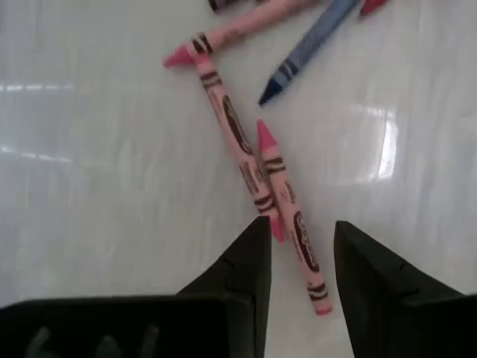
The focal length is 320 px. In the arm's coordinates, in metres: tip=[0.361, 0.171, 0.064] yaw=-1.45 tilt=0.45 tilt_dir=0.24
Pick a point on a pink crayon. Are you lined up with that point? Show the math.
Pink crayon: at (290, 216)
Where the gripper would land: (300, 229)
Gap right in the image ≈ -0.004 m
Gap up in the image ≈ 0.006 m
Image right, in the arm's axes = (cos(yaw), sin(yaw)) = (cos(-1.45), sin(-1.45)) = (0.121, -0.993)
Image up, in the arm's axes = (-sin(yaw), cos(yaw)) = (0.993, 0.121)
Move = gap right · image right + gap up · image up = -0.004 · (0.121, -0.993) + 0.006 · (0.993, 0.121) = (0.005, 0.005) m
Goal = tip + move = (0.361, 0.171) + (0.005, 0.005) = (0.366, 0.176) m
Length of the move = √(0.005² + 0.005²) = 0.007 m
Lined up (within 0.02 m)? 0.007 < 0.02, so yes
